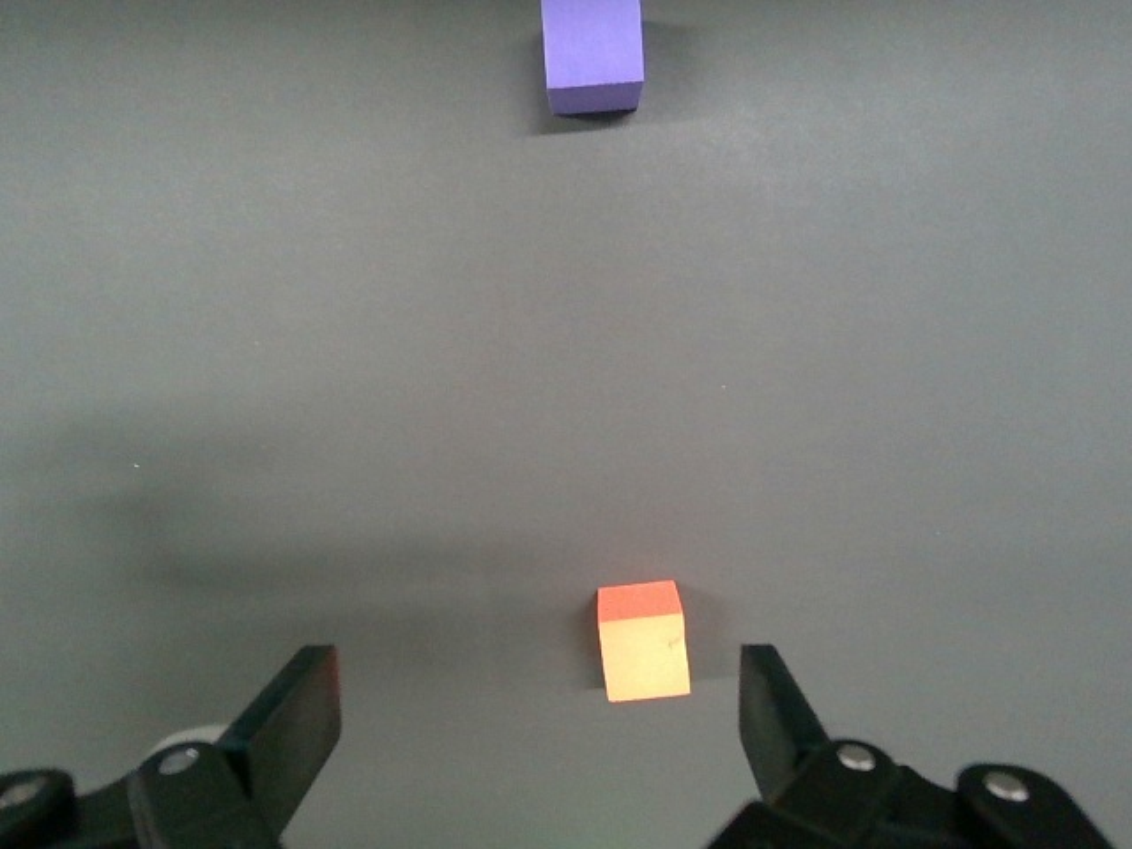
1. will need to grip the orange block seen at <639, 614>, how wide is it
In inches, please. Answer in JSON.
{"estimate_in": 2}
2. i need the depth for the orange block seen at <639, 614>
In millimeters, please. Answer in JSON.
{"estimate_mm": 495}
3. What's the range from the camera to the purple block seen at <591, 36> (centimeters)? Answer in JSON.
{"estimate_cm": 42}
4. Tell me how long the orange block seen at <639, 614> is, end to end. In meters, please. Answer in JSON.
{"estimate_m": 0.08}
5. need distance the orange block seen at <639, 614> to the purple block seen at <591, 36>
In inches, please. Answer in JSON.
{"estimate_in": 15}
